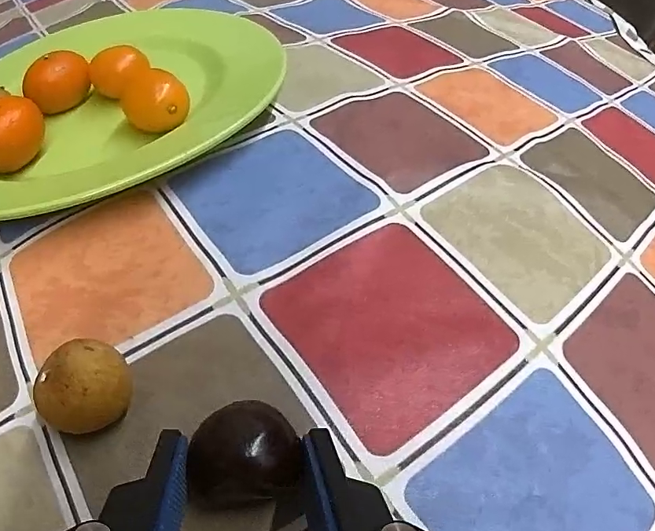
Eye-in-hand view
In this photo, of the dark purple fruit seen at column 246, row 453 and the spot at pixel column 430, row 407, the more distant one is the spot at pixel column 430, row 407.
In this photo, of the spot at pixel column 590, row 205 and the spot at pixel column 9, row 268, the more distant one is the spot at pixel column 590, row 205.
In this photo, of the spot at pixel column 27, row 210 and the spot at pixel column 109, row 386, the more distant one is the spot at pixel column 27, row 210.
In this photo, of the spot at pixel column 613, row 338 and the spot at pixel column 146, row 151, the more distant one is the spot at pixel column 146, row 151.
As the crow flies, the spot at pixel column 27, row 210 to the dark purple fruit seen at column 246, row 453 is 12.3 centimeters.
